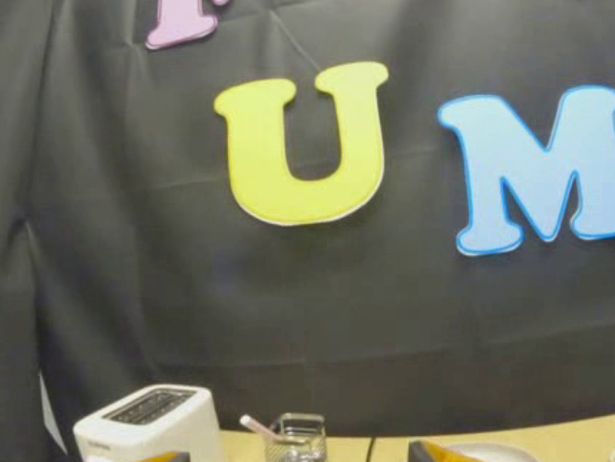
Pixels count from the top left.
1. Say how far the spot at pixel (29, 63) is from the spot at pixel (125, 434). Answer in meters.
approximately 1.114 m
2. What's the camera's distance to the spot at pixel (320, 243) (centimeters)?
approximately 82.6 cm
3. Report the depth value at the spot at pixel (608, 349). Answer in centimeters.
approximately 67.3 cm
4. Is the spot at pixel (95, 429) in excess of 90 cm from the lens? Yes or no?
no
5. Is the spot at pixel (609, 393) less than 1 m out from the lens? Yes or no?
yes
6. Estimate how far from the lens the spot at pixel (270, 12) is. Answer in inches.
approximately 35.7 in
